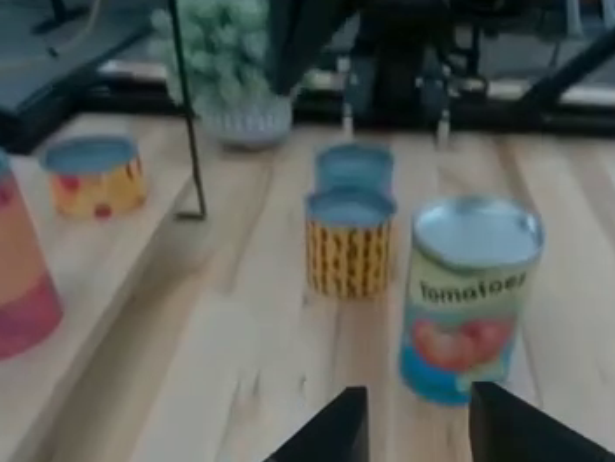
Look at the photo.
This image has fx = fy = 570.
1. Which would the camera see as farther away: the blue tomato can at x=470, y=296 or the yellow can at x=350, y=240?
the yellow can
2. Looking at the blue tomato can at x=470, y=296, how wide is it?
5.9 cm
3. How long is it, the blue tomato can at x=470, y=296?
11.5 cm
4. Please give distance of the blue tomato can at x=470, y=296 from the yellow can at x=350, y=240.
11.6 cm
